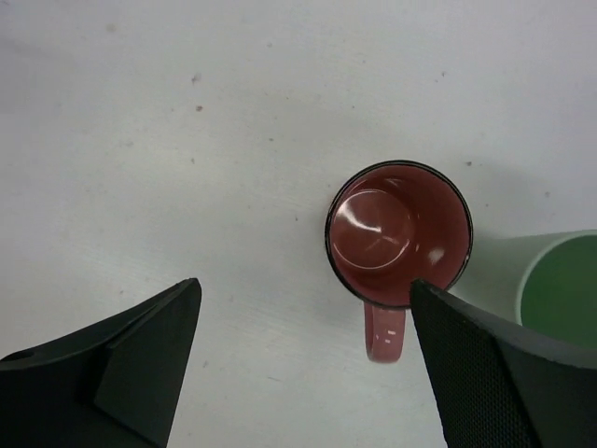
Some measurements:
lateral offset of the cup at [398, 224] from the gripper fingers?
Probably 8 centimeters to the right.

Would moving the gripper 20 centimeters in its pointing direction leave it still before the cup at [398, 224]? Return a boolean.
false

